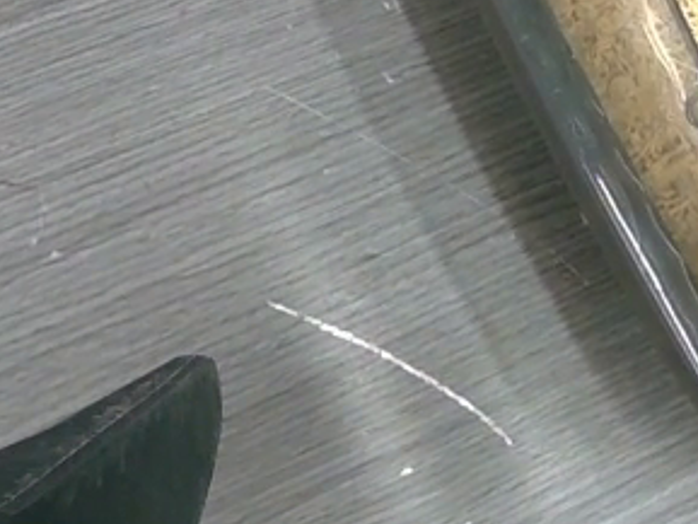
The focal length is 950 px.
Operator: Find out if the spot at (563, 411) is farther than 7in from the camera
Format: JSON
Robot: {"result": true}
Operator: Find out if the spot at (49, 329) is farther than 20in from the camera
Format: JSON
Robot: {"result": false}
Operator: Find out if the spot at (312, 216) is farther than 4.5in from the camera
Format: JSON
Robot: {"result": true}
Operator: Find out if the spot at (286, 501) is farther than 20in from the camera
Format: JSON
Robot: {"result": false}
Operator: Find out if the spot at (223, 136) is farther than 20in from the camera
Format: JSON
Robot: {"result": false}
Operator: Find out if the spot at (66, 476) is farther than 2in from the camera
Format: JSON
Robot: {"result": true}
